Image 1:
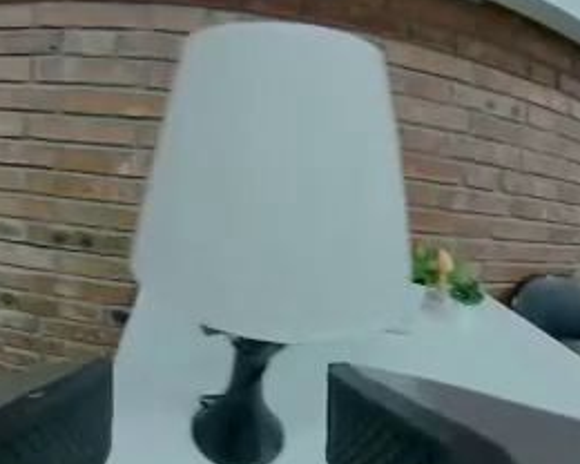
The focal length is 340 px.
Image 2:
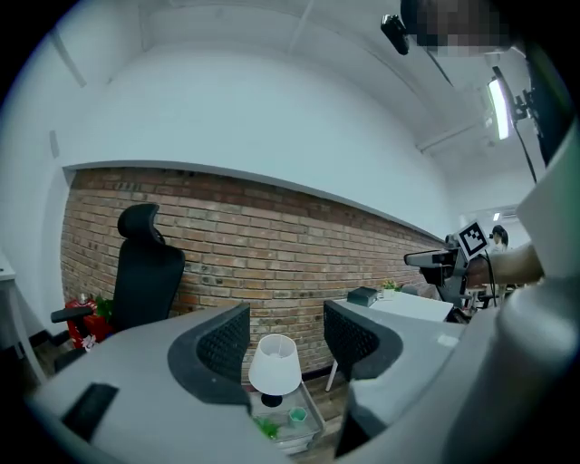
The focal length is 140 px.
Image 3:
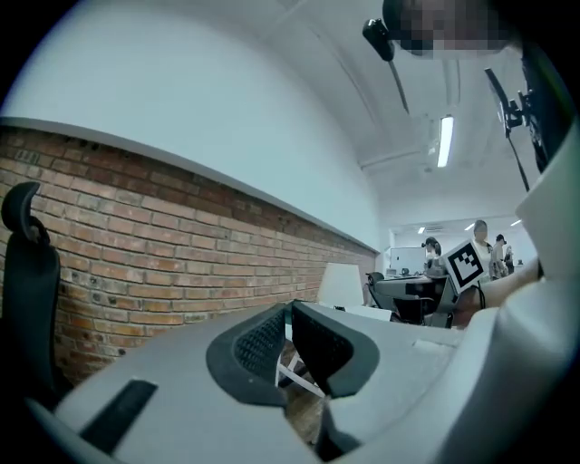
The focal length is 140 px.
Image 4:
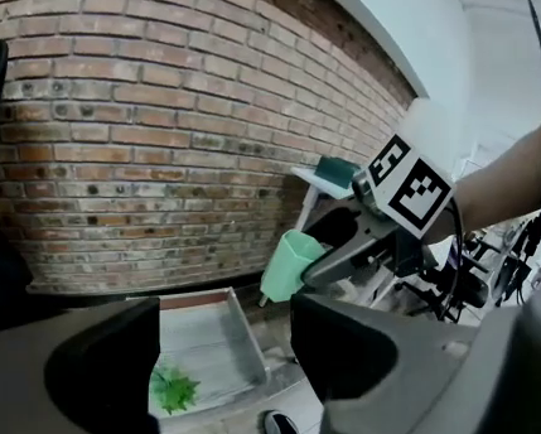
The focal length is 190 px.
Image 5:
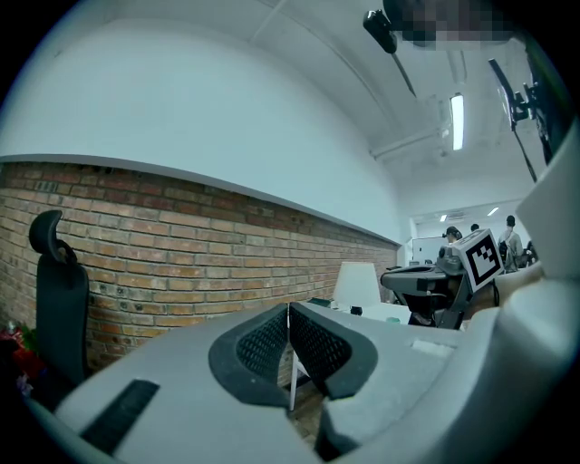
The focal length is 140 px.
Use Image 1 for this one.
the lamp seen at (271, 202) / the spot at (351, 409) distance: 4.4 in
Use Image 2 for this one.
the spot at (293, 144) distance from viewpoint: 29.5 in
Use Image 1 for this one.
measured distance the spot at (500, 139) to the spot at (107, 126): 35.6 in
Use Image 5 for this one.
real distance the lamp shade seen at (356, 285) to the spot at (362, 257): 47.9 in
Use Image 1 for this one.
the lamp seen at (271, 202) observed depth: 6.9 in
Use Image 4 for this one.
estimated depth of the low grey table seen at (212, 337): 19.5 in
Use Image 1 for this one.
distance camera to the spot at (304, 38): 6.7 in
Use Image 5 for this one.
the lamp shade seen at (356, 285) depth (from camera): 20.1 in
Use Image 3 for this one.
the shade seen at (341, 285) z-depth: 21.1 in
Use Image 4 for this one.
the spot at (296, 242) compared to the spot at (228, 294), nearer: the spot at (296, 242)
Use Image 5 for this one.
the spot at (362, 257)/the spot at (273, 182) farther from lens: the spot at (362, 257)
